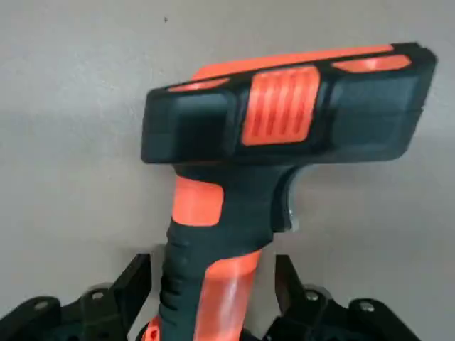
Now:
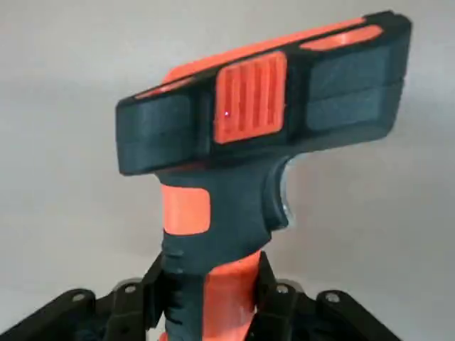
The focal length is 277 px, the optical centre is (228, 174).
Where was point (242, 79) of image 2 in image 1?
moved
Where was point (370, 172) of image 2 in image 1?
[440, 145]
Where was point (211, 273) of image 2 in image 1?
moved
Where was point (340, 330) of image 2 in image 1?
on the gripper
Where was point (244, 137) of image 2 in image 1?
moved
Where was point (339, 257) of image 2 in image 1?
[392, 286]
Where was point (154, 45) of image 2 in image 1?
out of view
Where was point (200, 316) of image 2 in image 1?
moved
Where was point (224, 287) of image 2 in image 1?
moved
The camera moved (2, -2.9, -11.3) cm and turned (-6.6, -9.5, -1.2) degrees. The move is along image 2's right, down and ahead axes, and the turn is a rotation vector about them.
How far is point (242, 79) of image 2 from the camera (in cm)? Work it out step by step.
Same point in image 1: it moved, so can't triangulate
Depth by eye ≈ 8.2 cm
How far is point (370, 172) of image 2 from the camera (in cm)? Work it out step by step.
Same point in image 1: (440, 145)
Lens distortion: small
With the camera's turn undone = (440, 145) rotated by (6.6, 9.5, 1.2) degrees = (531, 110)
Shift in x = 531 − 370 = 161 px
Pixels from centre = 531 − 228 = 303 px
Depth = (focal length × move right − pixels from centre × move ahead) / shift = (277 × 2 − 303 × (-11.3)) / 161 = (554 − (-3423.9)) / 161 = 3977.9 / 161 = 24.7 cm
